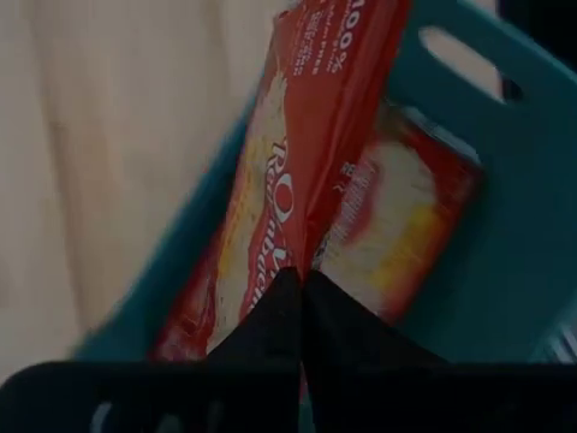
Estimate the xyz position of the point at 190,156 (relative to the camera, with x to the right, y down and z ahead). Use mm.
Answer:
(-73, -44, 287)

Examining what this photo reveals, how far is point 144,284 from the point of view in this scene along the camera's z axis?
22.5 centimetres

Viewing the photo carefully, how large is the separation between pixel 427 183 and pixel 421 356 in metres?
0.209

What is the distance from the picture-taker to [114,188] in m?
0.285

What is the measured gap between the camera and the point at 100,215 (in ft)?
0.939

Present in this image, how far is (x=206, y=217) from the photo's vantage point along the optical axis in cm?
24.0

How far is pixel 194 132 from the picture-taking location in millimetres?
286

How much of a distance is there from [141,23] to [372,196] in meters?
0.206

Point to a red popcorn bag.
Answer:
(301, 181)

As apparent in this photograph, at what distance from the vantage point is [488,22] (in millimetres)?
177

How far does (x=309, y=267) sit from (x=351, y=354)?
0.145 feet

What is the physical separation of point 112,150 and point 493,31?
0.249 m

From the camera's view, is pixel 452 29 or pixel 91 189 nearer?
pixel 452 29

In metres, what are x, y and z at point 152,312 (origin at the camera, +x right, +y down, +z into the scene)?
(-0.088, 0.062, 0.245)

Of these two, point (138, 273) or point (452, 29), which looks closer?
point (452, 29)

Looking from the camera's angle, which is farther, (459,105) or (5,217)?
(5,217)

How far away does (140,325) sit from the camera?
0.238 meters

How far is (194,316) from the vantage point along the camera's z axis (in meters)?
0.257
